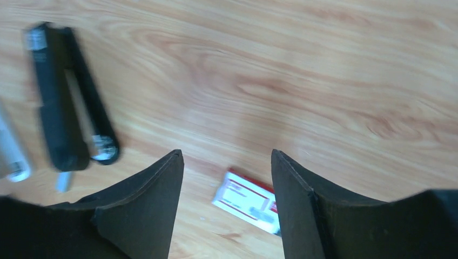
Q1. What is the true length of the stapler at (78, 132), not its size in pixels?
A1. ~141 mm.

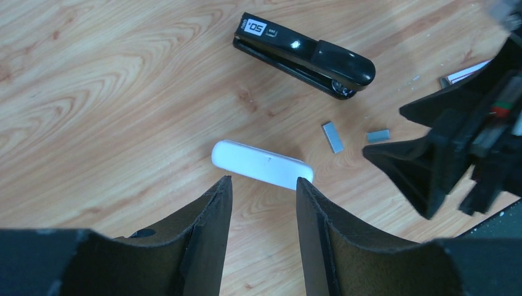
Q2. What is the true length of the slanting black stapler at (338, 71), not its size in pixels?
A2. ~139 mm.

